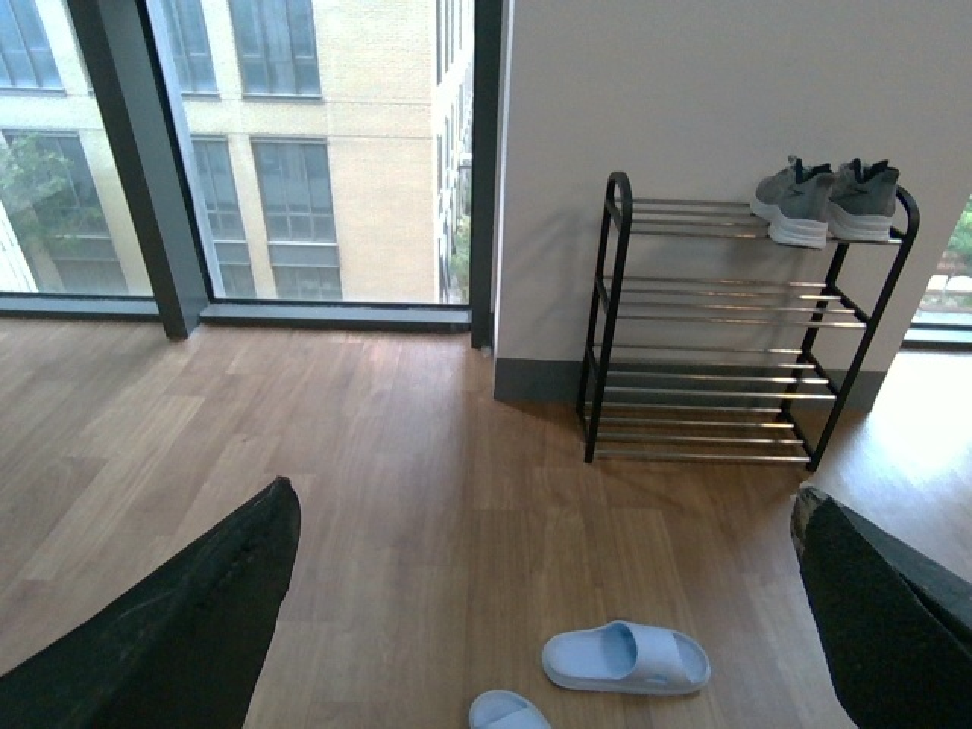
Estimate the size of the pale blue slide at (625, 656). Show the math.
True size ≈ 23.1 cm
Edges: (542, 651), (709, 663)
Size in pixels = √((709 - 542)² + (663 - 651)²) = 167 px
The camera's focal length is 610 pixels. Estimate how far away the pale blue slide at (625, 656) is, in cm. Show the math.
Depth = focal length · true size / size in pixels = 610 · 23.1 / 167 = 84.4 cm
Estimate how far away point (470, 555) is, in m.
1.00
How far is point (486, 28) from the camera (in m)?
1.13
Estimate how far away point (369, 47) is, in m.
1.36
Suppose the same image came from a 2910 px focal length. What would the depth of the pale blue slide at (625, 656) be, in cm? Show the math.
Depth = focal length · true size / size in pixels = 2910 · 23.1 / 167 = 402.5 cm
